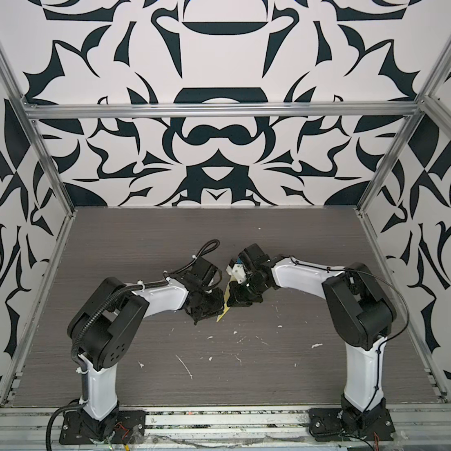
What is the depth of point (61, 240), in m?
1.206
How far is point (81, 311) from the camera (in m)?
0.526
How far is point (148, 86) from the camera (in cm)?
91.8
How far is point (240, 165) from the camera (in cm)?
114.5
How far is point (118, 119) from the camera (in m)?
1.003
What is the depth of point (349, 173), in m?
1.172
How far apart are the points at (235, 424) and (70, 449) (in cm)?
39.7
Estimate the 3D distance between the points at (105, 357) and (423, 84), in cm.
111.9
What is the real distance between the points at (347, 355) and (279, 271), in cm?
21.6
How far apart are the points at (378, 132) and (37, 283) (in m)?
1.270
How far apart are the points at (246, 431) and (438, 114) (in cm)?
98.4
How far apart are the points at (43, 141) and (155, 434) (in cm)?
95.3
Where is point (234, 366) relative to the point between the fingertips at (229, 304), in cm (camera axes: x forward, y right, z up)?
-11.6, 0.5, -14.6
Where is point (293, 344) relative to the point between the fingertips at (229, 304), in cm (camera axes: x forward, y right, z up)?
-7.9, 17.8, -9.6
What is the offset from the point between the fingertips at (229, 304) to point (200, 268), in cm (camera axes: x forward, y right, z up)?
-17.9, -8.9, 13.2
